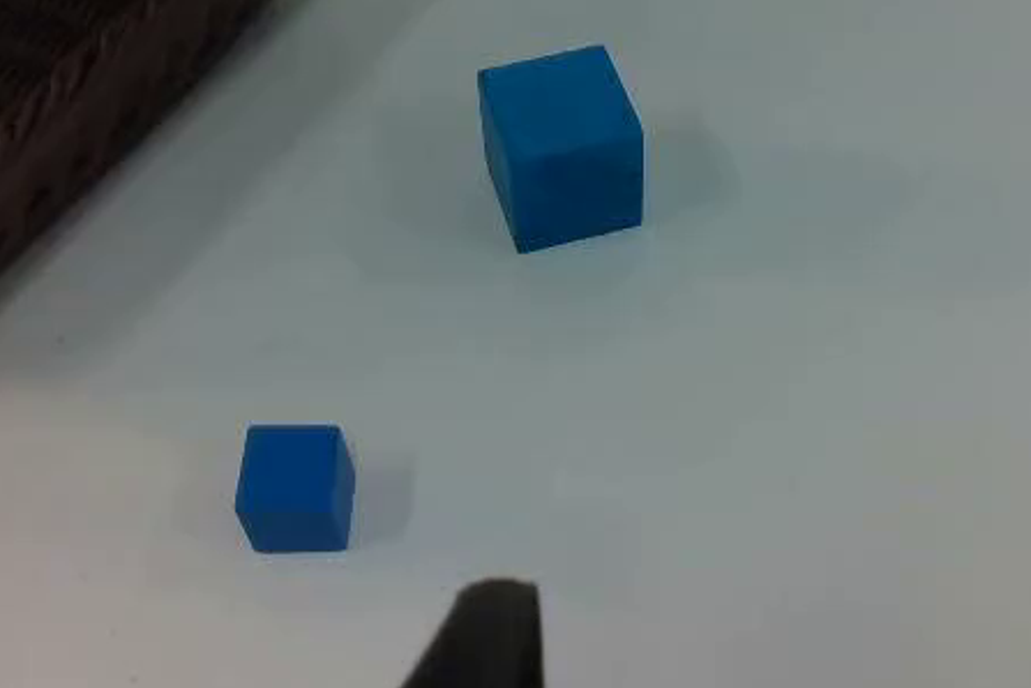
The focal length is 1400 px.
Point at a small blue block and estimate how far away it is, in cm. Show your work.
Pixel: (296, 488)
Edge pixels: (295, 425), (295, 552)
Size in the image = 552 - 425 = 127 px
Real size: about 4.0 cm
Distance = focal length * real size / size in the image = 1400 * 4.0 / 127 = 44.1 cm
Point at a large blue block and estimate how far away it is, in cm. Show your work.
Pixel: (559, 148)
Edge pixels: (543, 56), (586, 239)
Size in the image = sqrt((586 - 543)^2 + (239 - 56)^2) = 188 px
Real size: about 6.9 cm
Distance = focal length * real size / size in the image = 1400 * 6.9 / 188 = 51.4 cm
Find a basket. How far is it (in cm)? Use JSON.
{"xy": [5, 139], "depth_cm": 46.7}
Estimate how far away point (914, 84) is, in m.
0.577
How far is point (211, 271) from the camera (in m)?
0.519
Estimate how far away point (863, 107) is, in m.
0.569
